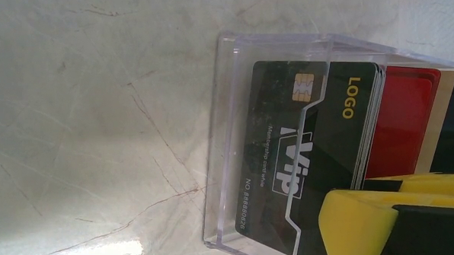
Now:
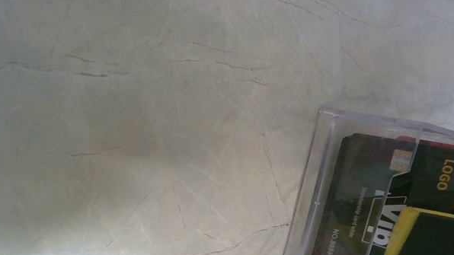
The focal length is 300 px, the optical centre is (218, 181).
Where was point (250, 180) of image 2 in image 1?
[126, 144]
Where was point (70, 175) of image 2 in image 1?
out of view
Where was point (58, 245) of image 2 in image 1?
out of view
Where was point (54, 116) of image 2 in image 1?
out of view
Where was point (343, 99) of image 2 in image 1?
[242, 27]
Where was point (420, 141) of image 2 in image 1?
[329, 66]
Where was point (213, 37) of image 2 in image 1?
out of view
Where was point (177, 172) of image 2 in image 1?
[2, 148]
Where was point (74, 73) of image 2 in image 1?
out of view
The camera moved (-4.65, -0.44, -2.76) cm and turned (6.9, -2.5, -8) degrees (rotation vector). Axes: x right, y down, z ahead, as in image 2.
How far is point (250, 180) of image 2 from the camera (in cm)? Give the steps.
Match in image 1: (126, 144)
Lens distortion: small
Without the rotation = (126, 144) rotated by (-6.9, 2.5, 8) degrees = (144, 169)
Disparity in x = 144 − 250 = -106 px
Pixels from centre = 144 − 218 = -74 px
Depth = (focal length × move right − pixels from centre × move ahead) / disparity = (300 × (-4.65) − (-74) × (-2.76)) / (-106) = (-1395 − 204.24) / (-106) = -1599.24 / (-106) = 15.1 cm
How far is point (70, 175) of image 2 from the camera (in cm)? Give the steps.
Match in image 1: out of view, so can't triangulate
Estimated depth ≈ 10.5 cm
